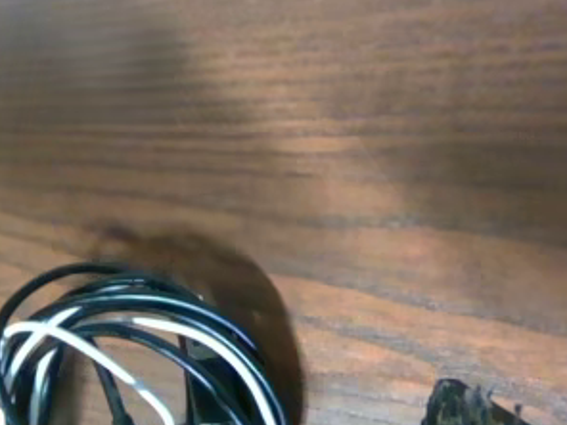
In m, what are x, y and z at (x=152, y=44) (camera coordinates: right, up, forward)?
(-0.057, 0.072, 0.264)

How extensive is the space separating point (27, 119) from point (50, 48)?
3.6 cm

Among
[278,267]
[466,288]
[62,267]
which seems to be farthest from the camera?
[62,267]

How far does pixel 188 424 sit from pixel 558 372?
0.111 meters

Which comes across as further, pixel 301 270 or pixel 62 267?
pixel 62 267

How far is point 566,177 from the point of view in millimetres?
196

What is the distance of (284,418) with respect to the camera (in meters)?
0.202

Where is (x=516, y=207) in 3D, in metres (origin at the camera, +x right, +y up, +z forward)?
(0.067, 0.001, 0.198)

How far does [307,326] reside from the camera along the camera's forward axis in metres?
0.213

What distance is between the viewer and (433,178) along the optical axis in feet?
0.686

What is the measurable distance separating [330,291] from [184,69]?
0.110 m

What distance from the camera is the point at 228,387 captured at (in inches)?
7.91

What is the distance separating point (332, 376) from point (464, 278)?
0.167 ft

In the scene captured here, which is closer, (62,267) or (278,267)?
(278,267)

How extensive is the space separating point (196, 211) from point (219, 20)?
8.0cm

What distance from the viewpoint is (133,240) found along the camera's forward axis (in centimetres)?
24.6

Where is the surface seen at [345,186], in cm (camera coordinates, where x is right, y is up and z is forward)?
(2.0, 0.9, 21.9)

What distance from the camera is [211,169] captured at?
0.786 ft

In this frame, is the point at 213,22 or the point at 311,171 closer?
the point at 311,171

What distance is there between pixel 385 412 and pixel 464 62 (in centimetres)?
11.4

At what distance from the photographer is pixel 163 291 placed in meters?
0.206

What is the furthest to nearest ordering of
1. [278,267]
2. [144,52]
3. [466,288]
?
[144,52], [278,267], [466,288]

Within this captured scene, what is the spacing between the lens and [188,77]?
0.829ft
